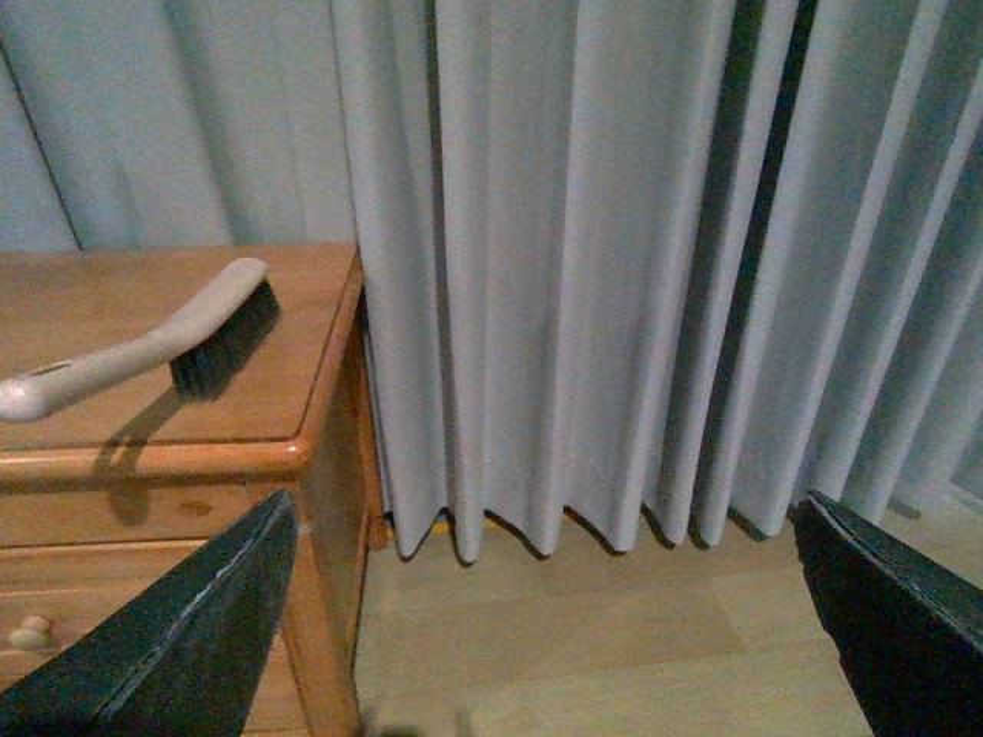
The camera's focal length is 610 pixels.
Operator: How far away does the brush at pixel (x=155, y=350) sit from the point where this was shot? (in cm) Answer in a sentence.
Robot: The range from the camera to the brush at pixel (x=155, y=350) is 38.6 centimetres.
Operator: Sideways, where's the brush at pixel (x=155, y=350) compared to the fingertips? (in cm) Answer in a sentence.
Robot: For the fingers to line up with the brush at pixel (x=155, y=350), the hand should shift 22.2 centimetres to the left.
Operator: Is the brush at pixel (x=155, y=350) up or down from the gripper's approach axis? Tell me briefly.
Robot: Move down.
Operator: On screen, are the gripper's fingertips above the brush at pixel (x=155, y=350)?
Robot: No.
